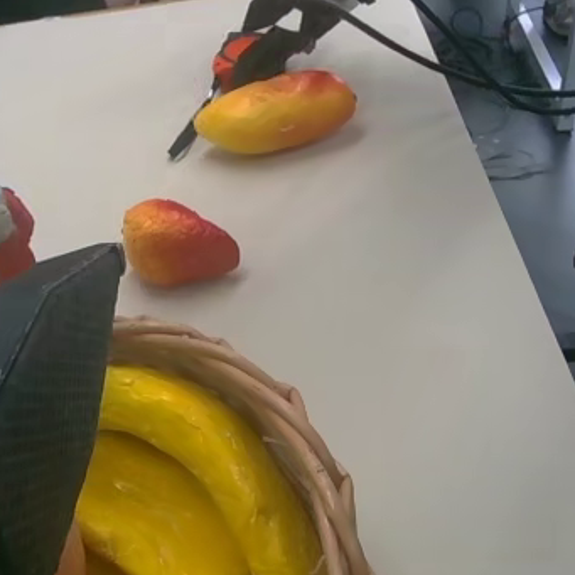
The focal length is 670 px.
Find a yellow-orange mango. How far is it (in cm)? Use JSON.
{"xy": [292, 110], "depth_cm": 47.7}
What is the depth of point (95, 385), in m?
0.09
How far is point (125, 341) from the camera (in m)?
0.26
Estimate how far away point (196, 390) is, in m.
0.25
